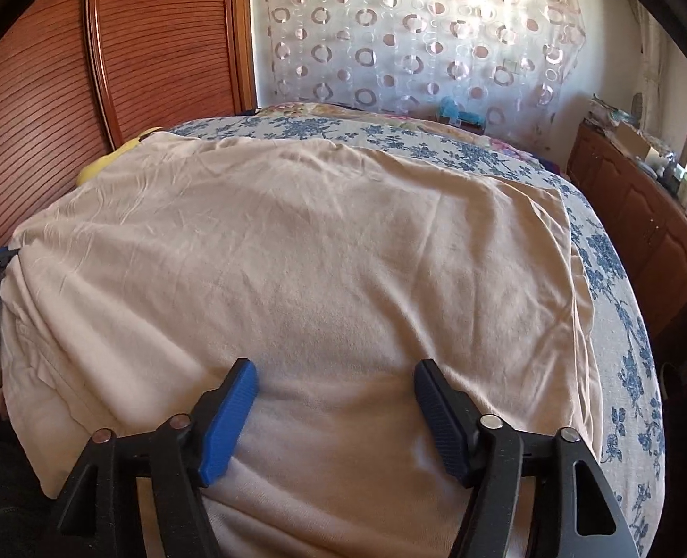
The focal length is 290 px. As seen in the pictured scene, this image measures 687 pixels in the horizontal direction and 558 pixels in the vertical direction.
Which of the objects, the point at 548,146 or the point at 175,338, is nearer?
the point at 175,338

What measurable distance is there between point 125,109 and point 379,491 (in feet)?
3.50

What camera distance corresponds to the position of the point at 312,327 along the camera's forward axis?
0.399 ft

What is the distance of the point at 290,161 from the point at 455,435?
21.6 centimetres

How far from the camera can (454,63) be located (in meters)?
1.41

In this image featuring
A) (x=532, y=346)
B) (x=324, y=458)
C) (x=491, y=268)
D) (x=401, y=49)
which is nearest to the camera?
(x=324, y=458)

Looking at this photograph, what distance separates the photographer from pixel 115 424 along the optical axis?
84 mm

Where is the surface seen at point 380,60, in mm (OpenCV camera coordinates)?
(257, -1465, 1546)

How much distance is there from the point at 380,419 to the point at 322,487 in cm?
3.4

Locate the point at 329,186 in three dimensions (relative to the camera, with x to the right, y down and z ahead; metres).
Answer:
(-0.010, -0.064, 0.193)

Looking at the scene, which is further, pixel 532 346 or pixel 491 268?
pixel 491 268

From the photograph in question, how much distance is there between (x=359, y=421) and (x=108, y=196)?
0.29 meters

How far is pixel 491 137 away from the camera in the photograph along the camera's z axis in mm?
1646

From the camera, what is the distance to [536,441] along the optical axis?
0.200 ft

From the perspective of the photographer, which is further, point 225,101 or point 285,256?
point 225,101

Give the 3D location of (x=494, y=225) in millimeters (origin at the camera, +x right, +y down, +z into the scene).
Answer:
(99, -36, 171)

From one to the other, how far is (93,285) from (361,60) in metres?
2.09

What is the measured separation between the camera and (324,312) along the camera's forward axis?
4.97 inches

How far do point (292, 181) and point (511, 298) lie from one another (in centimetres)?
15.9

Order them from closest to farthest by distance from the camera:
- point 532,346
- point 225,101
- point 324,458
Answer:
1. point 324,458
2. point 532,346
3. point 225,101

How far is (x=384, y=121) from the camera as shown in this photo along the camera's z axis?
1124mm

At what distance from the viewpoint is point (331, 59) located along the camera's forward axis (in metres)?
1.62

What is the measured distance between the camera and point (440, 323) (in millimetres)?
124
